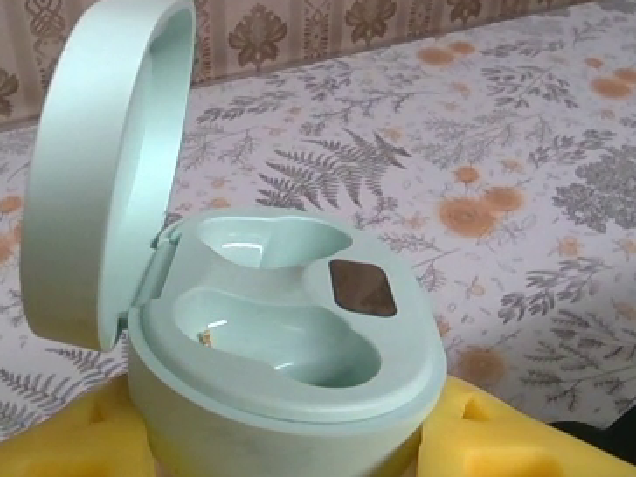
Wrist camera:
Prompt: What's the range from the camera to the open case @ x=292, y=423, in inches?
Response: around 2.8 inches

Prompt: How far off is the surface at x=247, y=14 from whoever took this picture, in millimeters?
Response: around 687 millimeters

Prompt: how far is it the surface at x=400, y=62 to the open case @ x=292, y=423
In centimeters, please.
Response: around 69.9 centimeters

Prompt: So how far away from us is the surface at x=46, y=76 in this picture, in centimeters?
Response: around 62.4 centimeters

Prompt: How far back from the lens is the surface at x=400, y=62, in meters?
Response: around 0.731 meters

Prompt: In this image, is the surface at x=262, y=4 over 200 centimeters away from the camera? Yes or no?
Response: no

